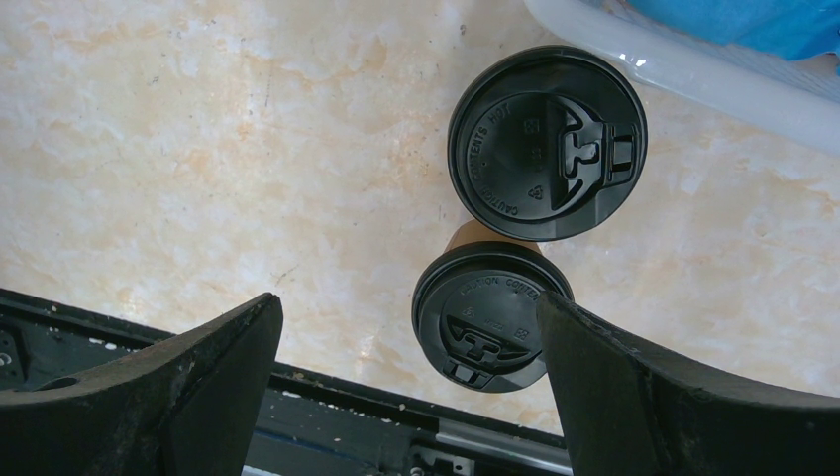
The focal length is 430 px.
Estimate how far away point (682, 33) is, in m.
0.19
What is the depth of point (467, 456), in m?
0.40
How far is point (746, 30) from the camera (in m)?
0.20
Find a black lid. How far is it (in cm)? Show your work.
Location: (550, 124)
Opposite edges: (449, 143), (646, 143)
Apparent size = 646 − 449 = 197 px
Actual size ≈ 8.5 cm
Distance = focal length × actual size ÷ apparent size = 430 × 8.5 ÷ 197 = 18.6 cm
